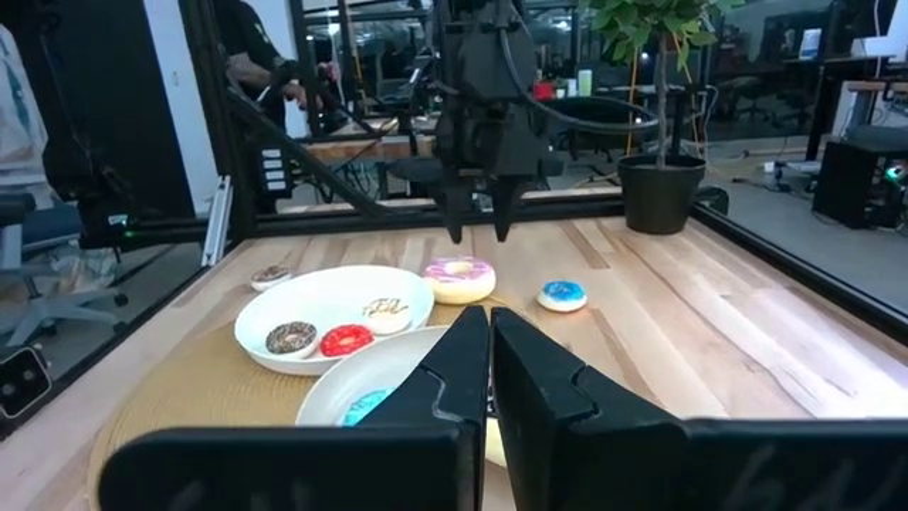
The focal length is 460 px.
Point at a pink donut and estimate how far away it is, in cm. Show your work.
Location: (458, 274)
Edge pixels: (429, 283), (496, 277)
Size in the image = √((496 - 429)² + (283 - 277)²) = 67 px
True size ≈ 7.4 cm
Depth = focal length · true size / size in the image = 460 · 7.4 / 67 = 50.8 cm
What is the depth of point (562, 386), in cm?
6.8
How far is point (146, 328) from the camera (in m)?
0.494
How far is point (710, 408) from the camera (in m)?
0.330
